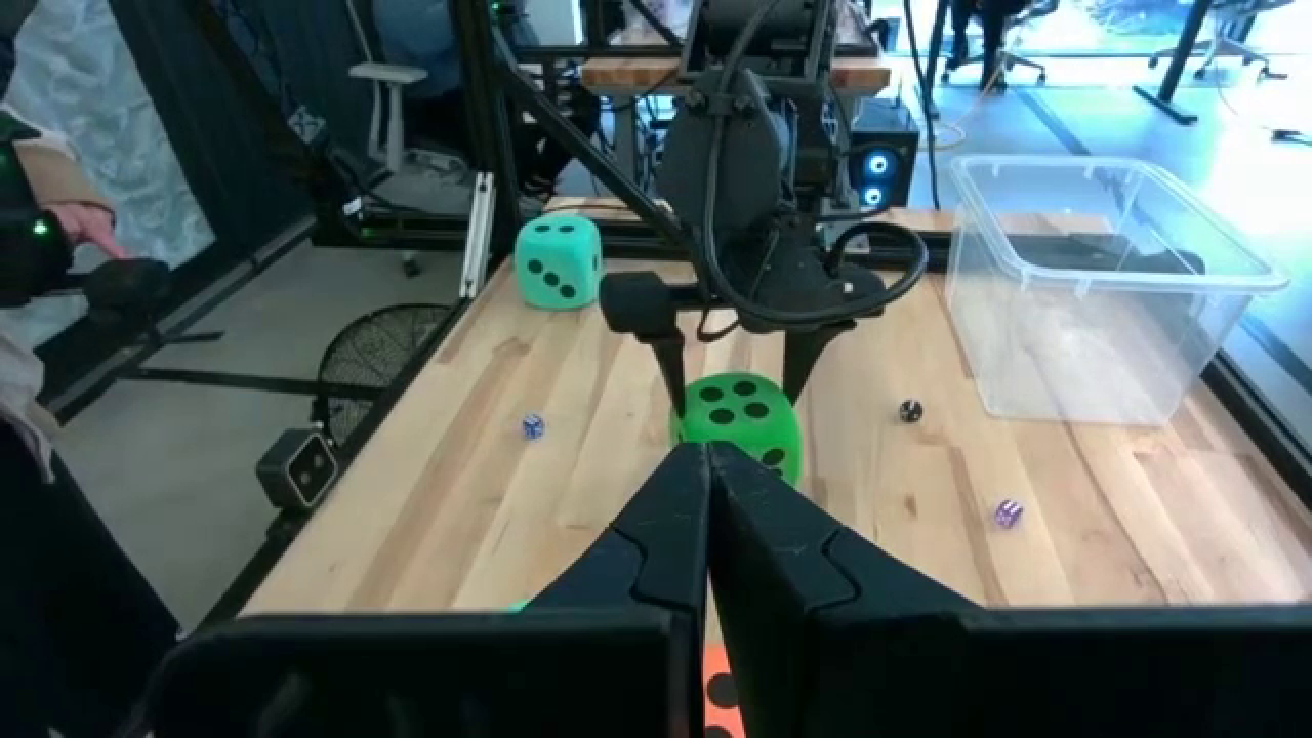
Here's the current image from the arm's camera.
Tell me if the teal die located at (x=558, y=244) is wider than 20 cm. no
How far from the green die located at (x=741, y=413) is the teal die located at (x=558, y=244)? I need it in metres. distance from the teal die located at (x=558, y=244) to the green die located at (x=741, y=413) is roughly 0.322 m
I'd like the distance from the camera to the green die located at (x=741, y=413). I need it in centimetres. From the lens, the green die located at (x=741, y=413) is about 46.5 cm away.
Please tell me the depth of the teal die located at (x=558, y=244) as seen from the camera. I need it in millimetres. Looking through the camera, the teal die located at (x=558, y=244) is about 696 mm away.
